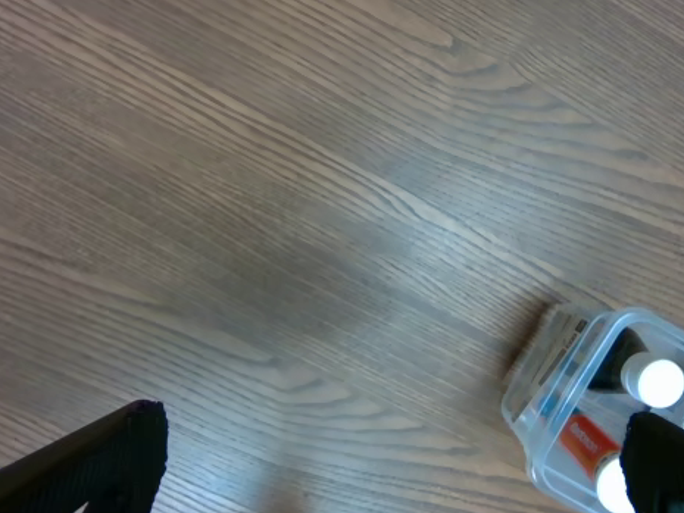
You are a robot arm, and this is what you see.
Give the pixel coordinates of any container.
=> (553, 413)
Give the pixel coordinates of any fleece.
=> I don't see the fleece anywhere in the frame.
